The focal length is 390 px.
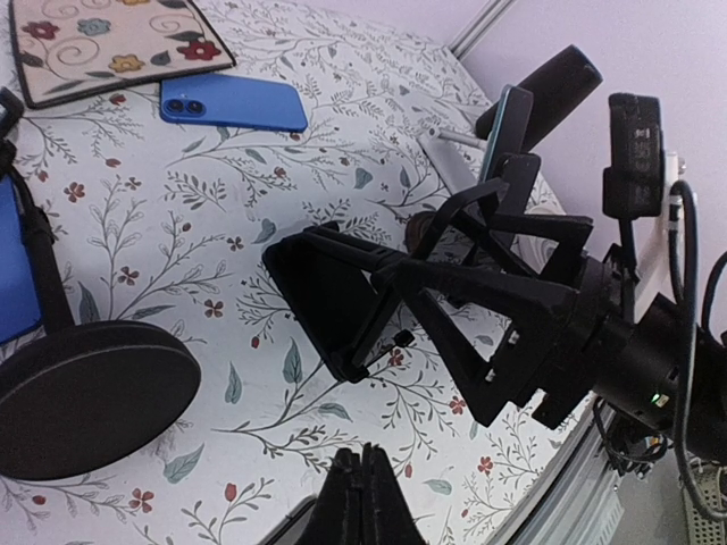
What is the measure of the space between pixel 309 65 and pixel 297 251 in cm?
28.0

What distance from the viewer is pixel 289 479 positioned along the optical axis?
218 mm

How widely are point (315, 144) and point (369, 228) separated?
0.102m

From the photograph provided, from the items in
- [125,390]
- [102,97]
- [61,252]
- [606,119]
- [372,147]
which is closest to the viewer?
[125,390]

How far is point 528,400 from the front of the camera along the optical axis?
135 millimetres

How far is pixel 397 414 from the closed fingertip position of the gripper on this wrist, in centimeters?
19.9

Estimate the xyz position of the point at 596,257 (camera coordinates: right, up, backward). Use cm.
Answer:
(44.8, 1.9, -64.1)

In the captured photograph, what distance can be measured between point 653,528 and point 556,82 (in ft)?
2.325

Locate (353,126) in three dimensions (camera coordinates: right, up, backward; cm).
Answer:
(-0.7, 15.8, -41.7)

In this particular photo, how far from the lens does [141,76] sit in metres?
0.274

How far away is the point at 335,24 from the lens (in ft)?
1.719

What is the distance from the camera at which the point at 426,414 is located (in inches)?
11.56

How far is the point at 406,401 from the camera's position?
29.1cm

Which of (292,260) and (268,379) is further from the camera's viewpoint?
(292,260)

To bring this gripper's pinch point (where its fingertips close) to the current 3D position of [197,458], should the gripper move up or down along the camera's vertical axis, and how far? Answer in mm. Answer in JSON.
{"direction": "down", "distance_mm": 61}

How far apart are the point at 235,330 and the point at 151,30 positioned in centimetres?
32.8

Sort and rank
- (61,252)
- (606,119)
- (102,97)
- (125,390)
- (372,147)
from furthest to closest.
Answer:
1. (606,119)
2. (372,147)
3. (102,97)
4. (61,252)
5. (125,390)

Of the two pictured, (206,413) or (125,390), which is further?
(206,413)

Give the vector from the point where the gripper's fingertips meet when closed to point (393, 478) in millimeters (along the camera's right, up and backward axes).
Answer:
(7, 5, 16)

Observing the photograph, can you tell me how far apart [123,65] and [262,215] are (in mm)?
202

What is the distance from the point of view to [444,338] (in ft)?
0.528

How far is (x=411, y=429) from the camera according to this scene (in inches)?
11.06

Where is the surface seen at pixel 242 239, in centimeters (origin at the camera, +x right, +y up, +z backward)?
(-8.8, 2.1, -28.1)

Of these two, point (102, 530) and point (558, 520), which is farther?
point (558, 520)

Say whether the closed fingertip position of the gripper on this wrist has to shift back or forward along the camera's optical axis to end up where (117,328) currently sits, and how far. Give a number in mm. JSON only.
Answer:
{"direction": "forward", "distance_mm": 27}

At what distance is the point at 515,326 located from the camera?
0.429 ft

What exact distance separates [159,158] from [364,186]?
0.638 ft
